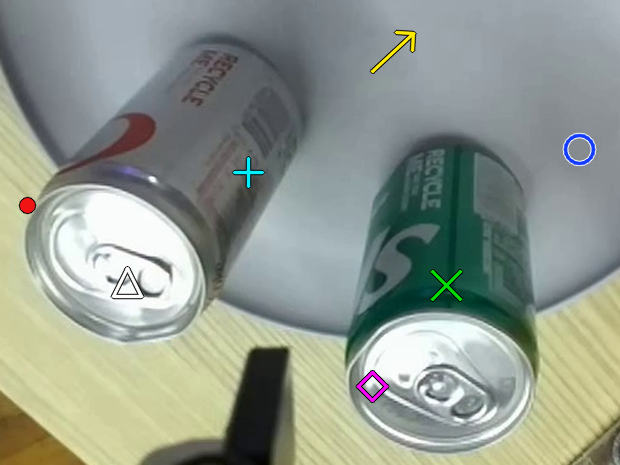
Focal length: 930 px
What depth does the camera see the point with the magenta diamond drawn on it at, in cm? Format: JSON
{"answer_cm": 26.9}

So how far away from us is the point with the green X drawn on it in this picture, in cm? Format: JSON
{"answer_cm": 25.7}

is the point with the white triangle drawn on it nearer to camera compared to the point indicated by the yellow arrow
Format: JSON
{"answer": true}

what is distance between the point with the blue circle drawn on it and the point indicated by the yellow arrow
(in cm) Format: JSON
{"answer_cm": 7.2}

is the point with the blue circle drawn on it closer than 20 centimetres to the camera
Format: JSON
{"answer": false}

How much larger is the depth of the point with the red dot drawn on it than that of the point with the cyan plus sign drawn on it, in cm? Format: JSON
{"answer_cm": 10.6}

